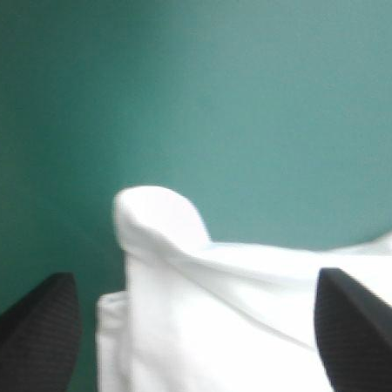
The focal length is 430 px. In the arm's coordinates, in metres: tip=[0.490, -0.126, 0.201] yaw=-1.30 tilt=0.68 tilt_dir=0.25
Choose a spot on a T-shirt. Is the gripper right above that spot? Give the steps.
T-shirt: pixel (161, 217)
Spot straight below the gripper: (195, 314)
Offset right in the image ≈ -0.019 m
Offset up in the image ≈ 0.055 m
Image right, in the arm's axes = (cos(yaw), sin(yaw)) = (cos(-1.30), sin(-1.30)) = (0.267, -0.964)
Image up, in the arm's axes = (-sin(yaw), cos(yaw)) = (0.964, 0.267)
Move = offset right × image right + offset up × image up = -0.019 × (0.267, -0.964) + 0.055 × (0.964, 0.267) = (0.048, 0.033) m
Target = tip + move = (0.490, -0.126) + (0.048, 0.033) = (0.538, -0.093) m
Length of the move = √(0.048² + 0.033²) = 0.058 m
Lined up (within 0.02 m)? 0.058 ≥ 0.02, so no
